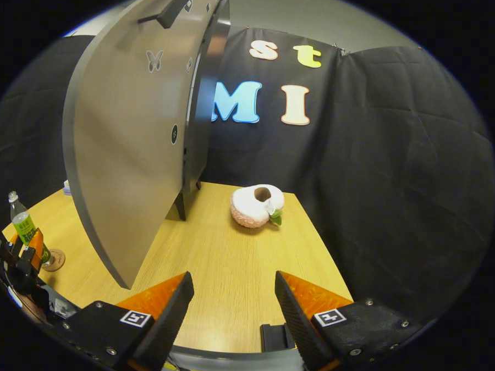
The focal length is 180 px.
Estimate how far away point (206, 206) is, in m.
0.623
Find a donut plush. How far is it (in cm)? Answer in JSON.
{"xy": [256, 199], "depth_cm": 54.0}
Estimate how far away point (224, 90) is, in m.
0.792
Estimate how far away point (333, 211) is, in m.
0.803
